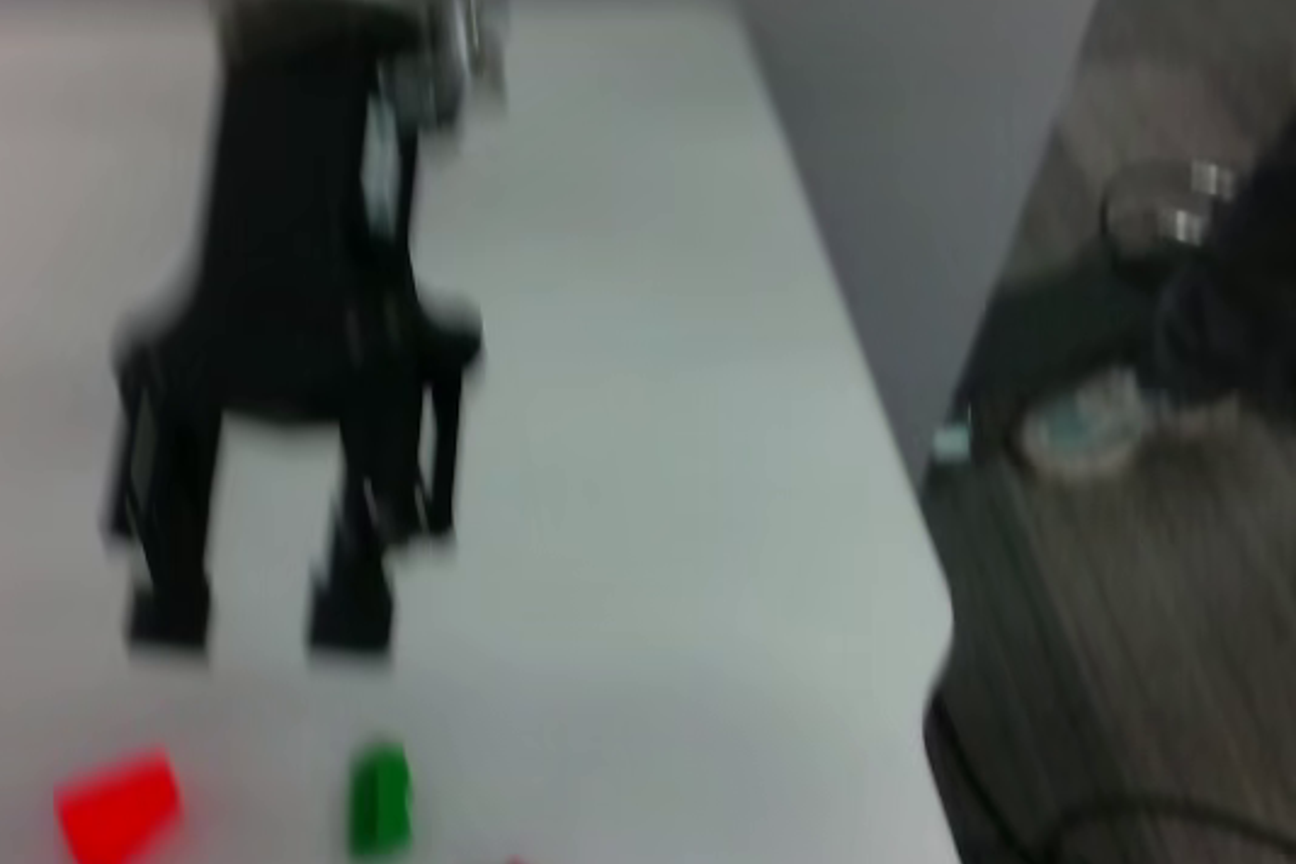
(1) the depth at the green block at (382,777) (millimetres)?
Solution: The camera is separated from the green block at (382,777) by 401 mm.
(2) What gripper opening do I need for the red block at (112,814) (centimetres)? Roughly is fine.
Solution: The span of the red block at (112,814) from edge to edge is 3 cm.
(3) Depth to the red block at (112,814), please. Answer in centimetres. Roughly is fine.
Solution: The red block at (112,814) is at a depth of 40 cm.
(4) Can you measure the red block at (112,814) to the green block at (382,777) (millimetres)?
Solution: distance from the red block at (112,814) to the green block at (382,777) is roughly 72 mm
